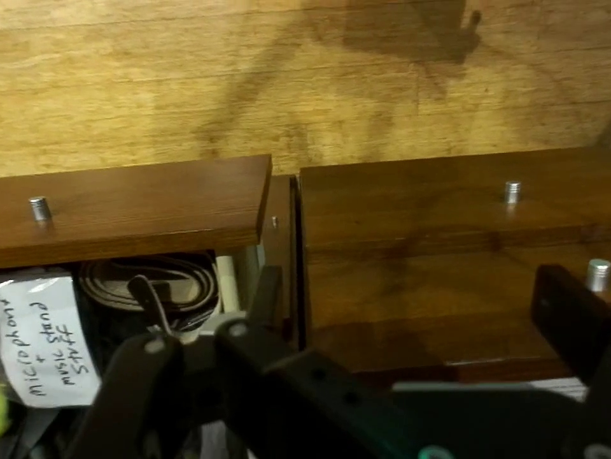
How far away from the viewer does the light wood floor near <100, 76> sit? Report lengths in inches. Maybe 46.9 inches.
How far away from the viewer does the white handwritten label near <40, 344> sit? Report lengths in inches. Maybe 15.4 inches.
How far away from the viewer does the spot at pixel <103, 196> sit? Report lengths in inches. Maybe 16.5 inches.
How far away from the viewer does the spot at pixel <46, 344> sit? Report lengths in inches. Maybe 15.3 inches.
How far away from the viewer does the spot at pixel <97, 433> sit? Report lengths in inches. Maybe 3.3 inches.
How far away from the viewer does the spot at pixel <293, 40> sit? Report lengths in inches. Maybe 46.3 inches.
the spot at pixel <114, 408> vs the spot at pixel <494, 139>, which is further away Probably the spot at pixel <494, 139>.
